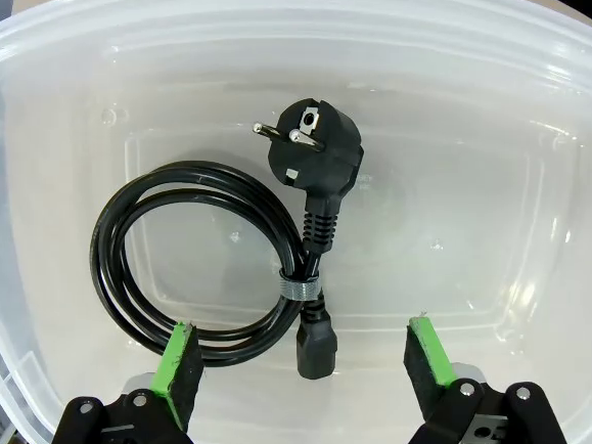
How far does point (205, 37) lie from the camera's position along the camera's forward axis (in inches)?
6.41

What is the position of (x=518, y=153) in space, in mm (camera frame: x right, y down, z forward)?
(125, -39, 180)

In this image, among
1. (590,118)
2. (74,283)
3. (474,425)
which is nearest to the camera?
(474,425)

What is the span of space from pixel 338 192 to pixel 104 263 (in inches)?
5.19

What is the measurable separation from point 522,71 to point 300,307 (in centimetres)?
17.5

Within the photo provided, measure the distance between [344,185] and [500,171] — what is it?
9.9 cm

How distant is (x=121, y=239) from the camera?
18.3 cm

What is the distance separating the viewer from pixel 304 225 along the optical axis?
0.575 ft

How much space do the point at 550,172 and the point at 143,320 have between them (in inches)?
10.11

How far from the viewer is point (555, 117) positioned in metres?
0.164

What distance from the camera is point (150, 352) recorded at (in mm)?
237

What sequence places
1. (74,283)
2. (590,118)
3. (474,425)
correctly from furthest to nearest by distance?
(74,283)
(590,118)
(474,425)

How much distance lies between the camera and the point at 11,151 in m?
0.182

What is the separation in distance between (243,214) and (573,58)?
210 mm

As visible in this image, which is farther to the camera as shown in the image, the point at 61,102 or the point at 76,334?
the point at 76,334

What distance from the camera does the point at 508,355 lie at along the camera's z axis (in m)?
0.221

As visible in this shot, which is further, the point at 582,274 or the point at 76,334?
the point at 76,334

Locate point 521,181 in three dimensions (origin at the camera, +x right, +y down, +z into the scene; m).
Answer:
(0.130, -0.024, 0.186)

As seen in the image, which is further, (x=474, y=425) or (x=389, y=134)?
(x=389, y=134)

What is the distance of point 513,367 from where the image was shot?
0.698 feet

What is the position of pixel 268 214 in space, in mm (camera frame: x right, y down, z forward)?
(-13, -4, 174)

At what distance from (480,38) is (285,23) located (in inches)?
3.90

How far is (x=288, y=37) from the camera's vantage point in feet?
0.532
